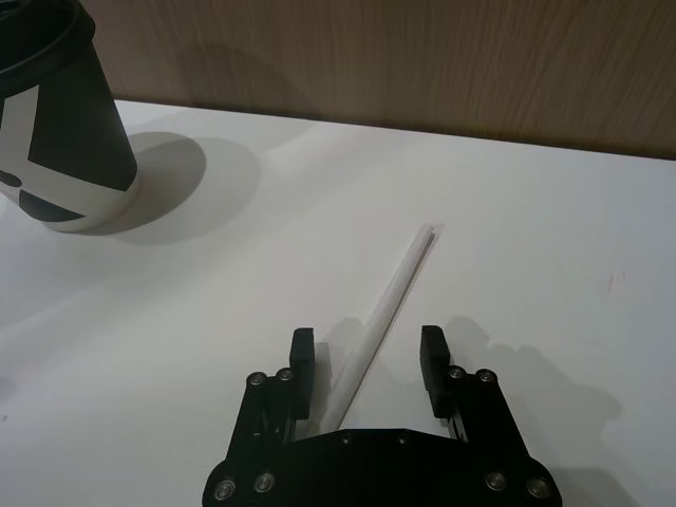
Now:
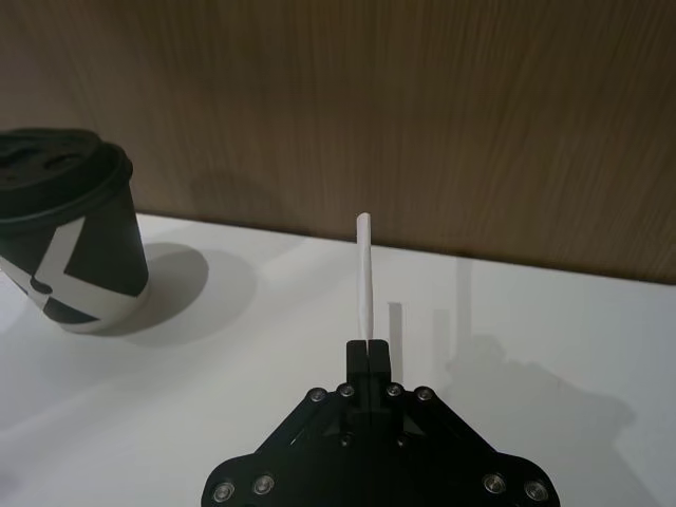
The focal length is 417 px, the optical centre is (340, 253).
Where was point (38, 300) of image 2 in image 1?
[10, 194]
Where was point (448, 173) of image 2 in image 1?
[490, 30]
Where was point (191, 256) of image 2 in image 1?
[185, 145]
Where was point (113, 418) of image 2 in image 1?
[108, 322]
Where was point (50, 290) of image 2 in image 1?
[19, 182]
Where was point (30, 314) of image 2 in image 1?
[10, 211]
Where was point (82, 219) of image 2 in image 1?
[36, 89]
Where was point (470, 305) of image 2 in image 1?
[508, 196]
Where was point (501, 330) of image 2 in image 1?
[544, 223]
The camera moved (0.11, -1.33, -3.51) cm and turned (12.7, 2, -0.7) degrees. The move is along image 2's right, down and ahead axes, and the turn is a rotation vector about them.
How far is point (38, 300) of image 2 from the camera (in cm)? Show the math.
Match in image 1: (10, 194)
Lens distortion: small
Without the rotation = (10, 194) rotated by (-12.7, -2, 0.7) degrees = (-11, 282)
Disparity in x = -11 − 38 = -49 px
Pixels from centre = -11 − 340 = -351 px
Depth = (focal length × move right − pixels from centre × move ahead) / disparity = (417 × 0.11 − (-351) × (-3.51)) / (-49) = (45.87 − 1232.01) / (-49) = -1186.14 / (-49) = 24.2 cm
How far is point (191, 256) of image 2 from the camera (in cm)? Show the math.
Match in image 1: (185, 145)
Lens distortion: small
Without the rotation = (185, 145) rotated by (-12.7, -2, 0.7) degrees = (174, 237)
Disparity in y = 237 − 256 = -19 px
Pixels from centre = 237 − 253 = -16 px
Depth = (focal length × move down − pixels from centre × move ahead) / disparity = (417 × (-1.33) − (-16) × (-3.51)) / (-19) = (-554.61 − 56.16) / (-19) = -610.77 / (-19) = 32.1 cm
